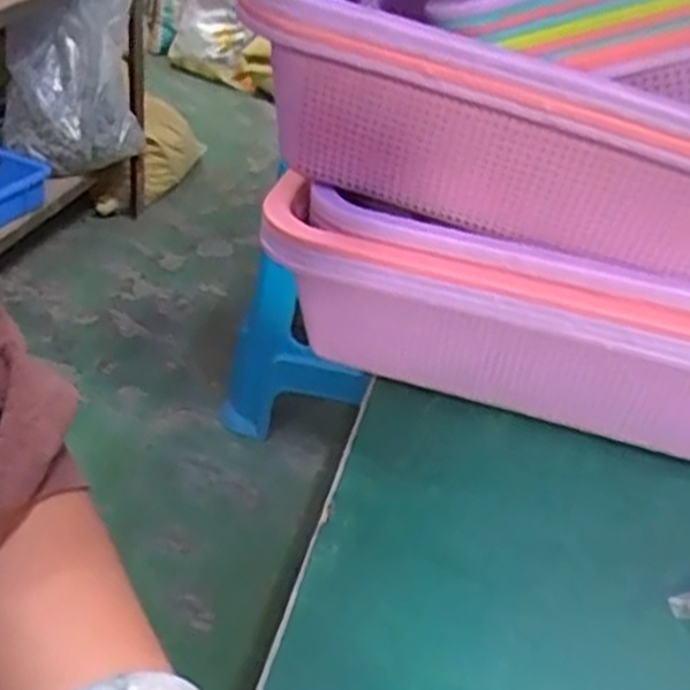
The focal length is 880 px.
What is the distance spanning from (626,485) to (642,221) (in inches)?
5.37

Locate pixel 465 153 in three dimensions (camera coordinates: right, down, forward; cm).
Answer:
(5.3, -8.4, 39.2)

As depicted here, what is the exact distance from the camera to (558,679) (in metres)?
0.345

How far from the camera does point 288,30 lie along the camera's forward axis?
0.373 metres

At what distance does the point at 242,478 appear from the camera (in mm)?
1466

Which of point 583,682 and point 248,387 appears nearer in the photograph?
point 583,682

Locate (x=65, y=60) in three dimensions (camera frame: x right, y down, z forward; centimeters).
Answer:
(-55.5, -56.3, 174.4)

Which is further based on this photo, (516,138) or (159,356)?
(159,356)

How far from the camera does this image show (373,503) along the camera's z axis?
40.8 centimetres

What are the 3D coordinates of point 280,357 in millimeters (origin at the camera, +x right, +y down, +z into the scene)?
(-110, 22, 1496)

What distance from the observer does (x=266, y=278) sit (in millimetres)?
1565

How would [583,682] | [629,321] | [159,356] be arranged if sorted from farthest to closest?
1. [159,356]
2. [629,321]
3. [583,682]

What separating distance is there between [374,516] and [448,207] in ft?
0.488

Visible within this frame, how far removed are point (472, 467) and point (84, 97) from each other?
1.571 m

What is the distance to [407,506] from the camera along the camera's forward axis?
0.412 metres

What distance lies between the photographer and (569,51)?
0.361 m

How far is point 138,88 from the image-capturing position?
6.680 ft

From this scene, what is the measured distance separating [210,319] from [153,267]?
0.257 m

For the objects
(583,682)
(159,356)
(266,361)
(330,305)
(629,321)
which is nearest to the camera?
(583,682)

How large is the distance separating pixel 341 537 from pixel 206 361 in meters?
1.331

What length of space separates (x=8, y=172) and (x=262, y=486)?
79.1cm

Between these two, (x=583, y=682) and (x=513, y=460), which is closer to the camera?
(x=583, y=682)

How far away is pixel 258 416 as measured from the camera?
1532mm
